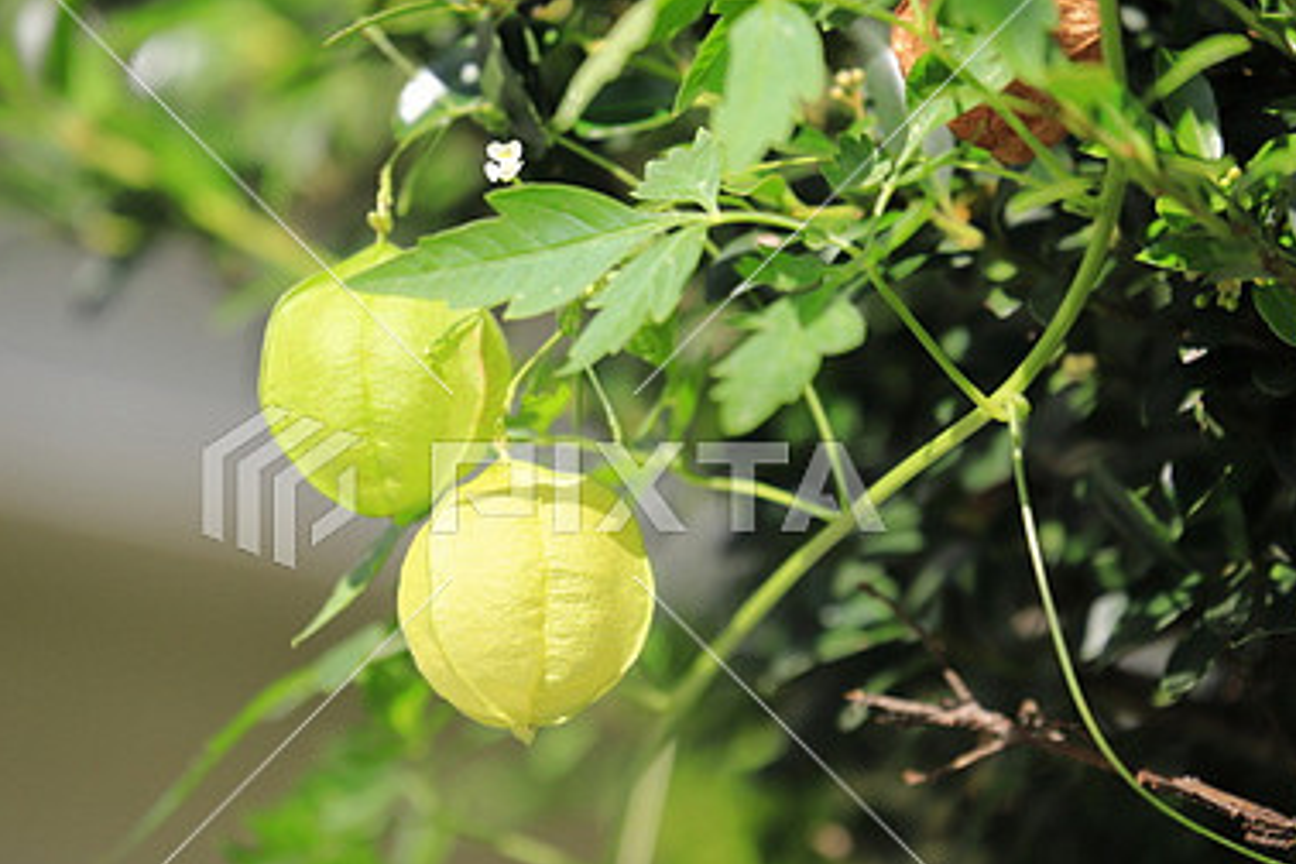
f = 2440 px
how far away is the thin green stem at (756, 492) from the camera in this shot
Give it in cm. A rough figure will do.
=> about 30 centimetres
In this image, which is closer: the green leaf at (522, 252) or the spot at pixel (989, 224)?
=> the green leaf at (522, 252)
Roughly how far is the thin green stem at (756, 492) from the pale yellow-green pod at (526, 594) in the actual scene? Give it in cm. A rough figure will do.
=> about 5 centimetres
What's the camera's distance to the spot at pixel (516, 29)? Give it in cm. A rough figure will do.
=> about 29 centimetres
